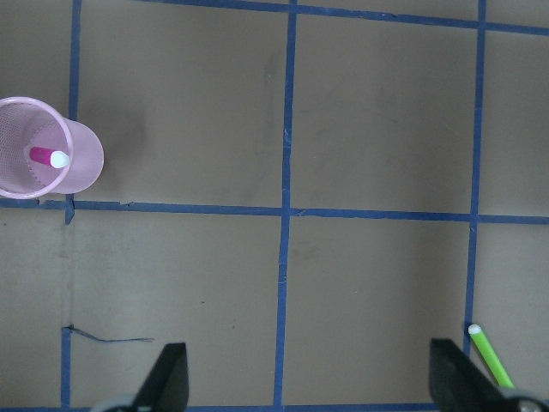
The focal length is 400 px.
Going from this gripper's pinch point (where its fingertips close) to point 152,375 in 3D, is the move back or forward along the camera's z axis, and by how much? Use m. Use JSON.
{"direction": "back", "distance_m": 0.039}

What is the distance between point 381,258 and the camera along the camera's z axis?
1.610 ft

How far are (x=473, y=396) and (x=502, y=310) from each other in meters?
0.467

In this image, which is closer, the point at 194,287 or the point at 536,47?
the point at 194,287

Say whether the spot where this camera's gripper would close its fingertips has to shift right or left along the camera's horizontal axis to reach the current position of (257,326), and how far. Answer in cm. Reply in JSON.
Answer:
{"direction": "left", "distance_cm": 3.4}

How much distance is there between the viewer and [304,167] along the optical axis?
0.478 meters

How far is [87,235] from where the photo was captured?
1.493 feet

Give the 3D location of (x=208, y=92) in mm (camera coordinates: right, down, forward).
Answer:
(-78, -132, 463)

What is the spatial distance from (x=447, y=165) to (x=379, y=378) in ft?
0.914

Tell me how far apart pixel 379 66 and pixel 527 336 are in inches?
15.51

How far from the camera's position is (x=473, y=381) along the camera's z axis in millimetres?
114

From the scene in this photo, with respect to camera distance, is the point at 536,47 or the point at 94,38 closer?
the point at 94,38

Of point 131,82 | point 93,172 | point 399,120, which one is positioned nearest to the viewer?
point 93,172

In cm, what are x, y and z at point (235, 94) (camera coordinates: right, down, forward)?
(-4.8, -13.0, 46.7)

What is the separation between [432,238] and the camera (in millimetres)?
497

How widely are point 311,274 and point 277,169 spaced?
13.3 cm

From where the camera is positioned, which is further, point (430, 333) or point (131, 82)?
point (430, 333)

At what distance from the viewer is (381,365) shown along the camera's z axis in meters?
0.496

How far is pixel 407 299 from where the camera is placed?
1.627 feet

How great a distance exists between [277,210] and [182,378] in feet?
1.127

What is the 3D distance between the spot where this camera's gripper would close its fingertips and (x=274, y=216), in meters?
0.319

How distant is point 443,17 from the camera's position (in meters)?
0.489

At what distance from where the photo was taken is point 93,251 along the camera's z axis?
0.456m

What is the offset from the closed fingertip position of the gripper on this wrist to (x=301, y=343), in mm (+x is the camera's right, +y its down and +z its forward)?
(19, 109, 324)

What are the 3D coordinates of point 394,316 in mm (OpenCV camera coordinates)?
(146, 137, 495)

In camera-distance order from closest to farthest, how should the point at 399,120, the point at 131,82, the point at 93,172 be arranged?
the point at 93,172
the point at 131,82
the point at 399,120

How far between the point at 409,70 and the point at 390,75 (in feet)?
0.081
